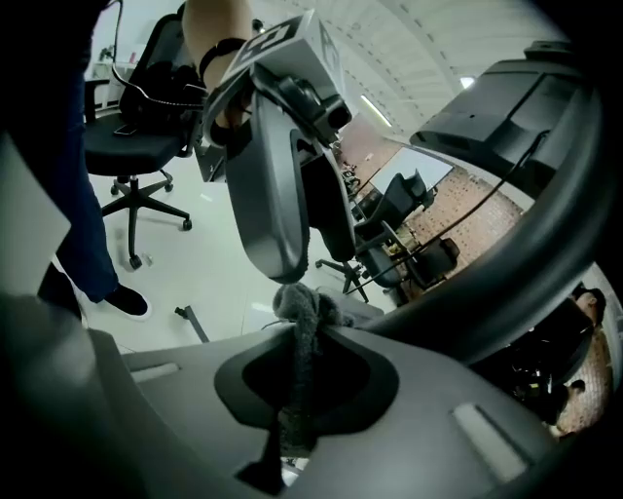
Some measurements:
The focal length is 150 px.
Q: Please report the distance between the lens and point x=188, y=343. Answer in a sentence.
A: Point x=188, y=343 sits about 442 mm away.
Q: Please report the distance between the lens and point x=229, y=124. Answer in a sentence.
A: Point x=229, y=124 sits about 76 mm away.
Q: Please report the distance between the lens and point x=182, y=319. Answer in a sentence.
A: Point x=182, y=319 sits about 482 mm away.
